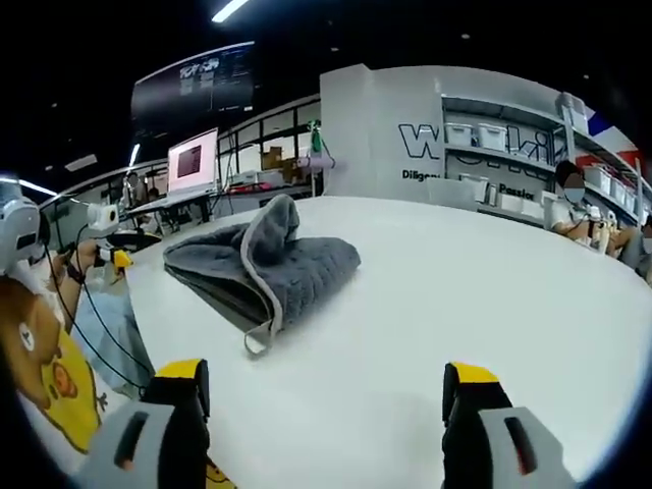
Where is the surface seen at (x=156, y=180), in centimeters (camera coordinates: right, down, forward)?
(-461.0, -220.5, 409.0)

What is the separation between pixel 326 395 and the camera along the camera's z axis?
131 mm

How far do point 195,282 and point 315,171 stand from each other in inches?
101.25

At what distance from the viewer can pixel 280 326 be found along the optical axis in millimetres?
169

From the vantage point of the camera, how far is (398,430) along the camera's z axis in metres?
0.100

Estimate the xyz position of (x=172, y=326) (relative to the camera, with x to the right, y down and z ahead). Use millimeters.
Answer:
(-179, 74, 193)

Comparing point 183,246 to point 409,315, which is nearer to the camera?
point 409,315

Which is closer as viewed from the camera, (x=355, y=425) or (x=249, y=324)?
(x=355, y=425)

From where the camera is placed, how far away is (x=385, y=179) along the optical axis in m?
2.639

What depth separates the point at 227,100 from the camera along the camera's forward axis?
567mm

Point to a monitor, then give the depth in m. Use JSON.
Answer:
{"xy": [193, 163], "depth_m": 0.681}

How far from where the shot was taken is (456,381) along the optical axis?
76mm

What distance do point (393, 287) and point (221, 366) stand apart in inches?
8.63

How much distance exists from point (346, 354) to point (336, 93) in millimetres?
3301

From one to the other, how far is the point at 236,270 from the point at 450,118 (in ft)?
9.236

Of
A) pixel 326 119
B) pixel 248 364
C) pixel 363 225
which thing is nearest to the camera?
pixel 248 364

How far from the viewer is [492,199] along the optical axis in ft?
5.413

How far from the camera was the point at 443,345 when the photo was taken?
165mm
